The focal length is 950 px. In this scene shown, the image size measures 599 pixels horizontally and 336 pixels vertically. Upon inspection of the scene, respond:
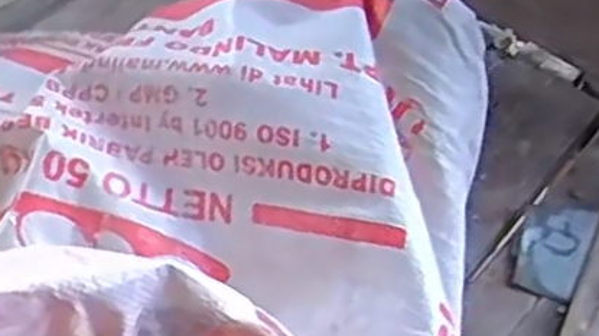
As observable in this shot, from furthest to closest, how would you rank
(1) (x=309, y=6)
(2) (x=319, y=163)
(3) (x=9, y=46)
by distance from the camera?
(3) (x=9, y=46) → (1) (x=309, y=6) → (2) (x=319, y=163)

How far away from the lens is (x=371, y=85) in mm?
643

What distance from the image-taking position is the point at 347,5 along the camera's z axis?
2.262ft

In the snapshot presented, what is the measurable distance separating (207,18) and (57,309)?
312mm

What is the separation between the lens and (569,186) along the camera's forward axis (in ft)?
2.666

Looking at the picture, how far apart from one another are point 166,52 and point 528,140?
36.7cm

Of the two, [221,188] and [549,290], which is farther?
[549,290]

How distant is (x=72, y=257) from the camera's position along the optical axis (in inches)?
19.46

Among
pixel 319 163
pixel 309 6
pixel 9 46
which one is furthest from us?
pixel 9 46

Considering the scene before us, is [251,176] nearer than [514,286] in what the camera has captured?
Yes

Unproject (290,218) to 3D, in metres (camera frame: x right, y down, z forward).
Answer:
(-0.006, 0.033, 0.617)

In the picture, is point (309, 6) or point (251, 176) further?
point (309, 6)

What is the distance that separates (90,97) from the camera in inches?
26.39

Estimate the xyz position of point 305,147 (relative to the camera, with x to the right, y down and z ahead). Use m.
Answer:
(0.004, -0.013, 0.618)

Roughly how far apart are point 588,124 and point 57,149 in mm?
485

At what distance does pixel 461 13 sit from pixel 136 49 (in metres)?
0.235

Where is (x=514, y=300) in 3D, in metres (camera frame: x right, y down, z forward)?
(0.162, 0.100, 0.726)

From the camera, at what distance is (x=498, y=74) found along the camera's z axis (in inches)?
36.68

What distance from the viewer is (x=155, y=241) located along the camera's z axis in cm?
62.9

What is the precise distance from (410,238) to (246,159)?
0.400ft

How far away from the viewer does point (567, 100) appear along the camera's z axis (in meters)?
0.899

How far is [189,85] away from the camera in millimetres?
646

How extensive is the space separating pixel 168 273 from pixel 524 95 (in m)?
0.537
